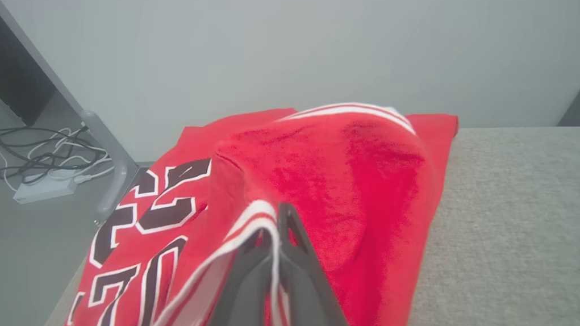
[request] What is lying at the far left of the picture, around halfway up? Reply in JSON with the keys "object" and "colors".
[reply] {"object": "tangled cables", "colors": ["black", "white"]}
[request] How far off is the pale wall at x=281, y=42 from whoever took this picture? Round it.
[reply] 0.44 m
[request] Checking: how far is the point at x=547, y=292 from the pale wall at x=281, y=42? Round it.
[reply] 0.42 m
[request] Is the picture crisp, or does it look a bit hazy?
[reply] A bit hazy and soft
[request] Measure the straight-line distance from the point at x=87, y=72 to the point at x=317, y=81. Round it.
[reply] 0.43 m
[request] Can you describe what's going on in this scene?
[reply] A red garment with white stripes and black-and-white lettering lies draped over a grey surface in front of a pale, plain panel. Dark gripper fingers reach in from the bottom of the view, close to the fabric. Some tangled cables and a white power strip or adapter sit off to the left.
